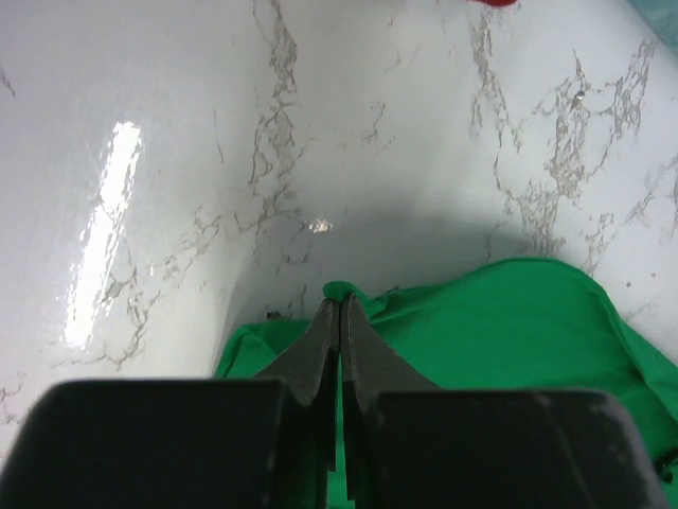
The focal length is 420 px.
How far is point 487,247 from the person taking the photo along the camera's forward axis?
229 mm

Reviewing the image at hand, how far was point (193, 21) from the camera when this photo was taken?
0.154 meters

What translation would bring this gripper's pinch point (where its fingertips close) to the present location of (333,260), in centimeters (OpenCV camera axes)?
(-0.4, -1.6, 5.3)

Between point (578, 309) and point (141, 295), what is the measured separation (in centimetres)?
24.8

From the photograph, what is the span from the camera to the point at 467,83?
0.196m

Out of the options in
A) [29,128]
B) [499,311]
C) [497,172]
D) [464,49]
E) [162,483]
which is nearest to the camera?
[162,483]

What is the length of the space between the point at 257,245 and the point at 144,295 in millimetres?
53

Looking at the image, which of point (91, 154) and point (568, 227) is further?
point (568, 227)

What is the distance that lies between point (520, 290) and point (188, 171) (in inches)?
7.43

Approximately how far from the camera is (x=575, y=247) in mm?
250

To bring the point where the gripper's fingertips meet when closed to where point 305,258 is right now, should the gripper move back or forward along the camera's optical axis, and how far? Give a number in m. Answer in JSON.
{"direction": "forward", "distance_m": 0.048}

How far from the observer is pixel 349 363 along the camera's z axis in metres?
0.088

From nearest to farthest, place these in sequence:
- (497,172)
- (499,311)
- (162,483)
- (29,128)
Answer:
(162,483) < (29,128) < (497,172) < (499,311)

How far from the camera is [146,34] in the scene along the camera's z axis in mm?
150

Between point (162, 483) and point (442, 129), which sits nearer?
point (162, 483)

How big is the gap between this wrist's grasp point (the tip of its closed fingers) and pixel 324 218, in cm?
5.8

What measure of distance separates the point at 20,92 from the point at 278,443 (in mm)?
169

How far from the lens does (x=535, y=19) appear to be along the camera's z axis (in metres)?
0.196

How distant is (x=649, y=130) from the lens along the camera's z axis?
0.788 feet

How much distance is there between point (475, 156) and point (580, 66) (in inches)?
2.90

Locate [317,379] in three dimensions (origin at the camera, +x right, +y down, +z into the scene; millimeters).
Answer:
(-5, 23, 79)

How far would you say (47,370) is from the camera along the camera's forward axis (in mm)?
175

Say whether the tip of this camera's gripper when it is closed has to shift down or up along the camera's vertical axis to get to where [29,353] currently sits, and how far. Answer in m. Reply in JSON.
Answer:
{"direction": "down", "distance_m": 0.022}

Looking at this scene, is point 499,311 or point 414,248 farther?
point 499,311

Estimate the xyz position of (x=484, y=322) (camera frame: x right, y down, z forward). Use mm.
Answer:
(81, 39, 241)

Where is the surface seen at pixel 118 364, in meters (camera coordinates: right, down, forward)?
(-0.101, 0.048, 0.184)
